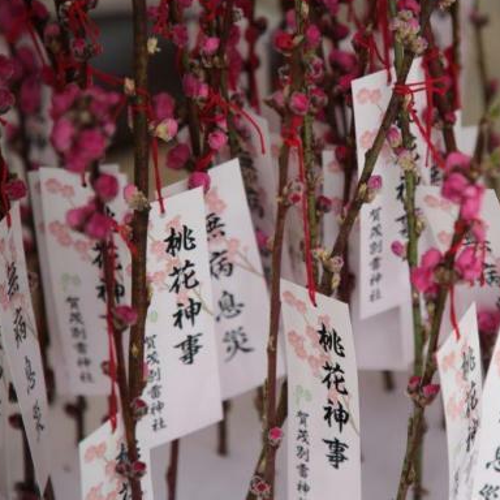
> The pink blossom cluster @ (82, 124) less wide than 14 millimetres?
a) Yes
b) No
b
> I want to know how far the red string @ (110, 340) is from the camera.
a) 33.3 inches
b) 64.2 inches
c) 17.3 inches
c
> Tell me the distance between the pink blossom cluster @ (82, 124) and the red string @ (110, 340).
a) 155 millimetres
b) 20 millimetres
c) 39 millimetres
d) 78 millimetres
d
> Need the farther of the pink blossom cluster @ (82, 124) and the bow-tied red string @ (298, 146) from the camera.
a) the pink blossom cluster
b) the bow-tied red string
b
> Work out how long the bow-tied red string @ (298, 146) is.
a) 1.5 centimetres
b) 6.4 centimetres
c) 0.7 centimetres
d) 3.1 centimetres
b
